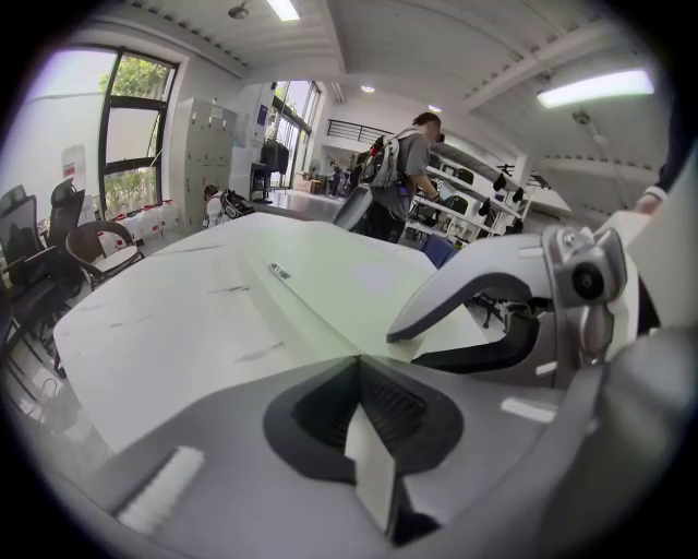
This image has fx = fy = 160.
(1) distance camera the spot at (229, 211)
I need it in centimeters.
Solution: 162.3 centimeters
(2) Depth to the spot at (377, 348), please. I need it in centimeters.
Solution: 13.2 centimeters
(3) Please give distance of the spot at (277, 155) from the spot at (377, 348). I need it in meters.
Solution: 4.926 meters
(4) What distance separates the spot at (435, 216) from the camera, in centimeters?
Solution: 327.6 centimeters
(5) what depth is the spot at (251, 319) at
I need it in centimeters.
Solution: 18.3 centimeters
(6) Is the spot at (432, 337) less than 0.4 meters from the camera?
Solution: Yes
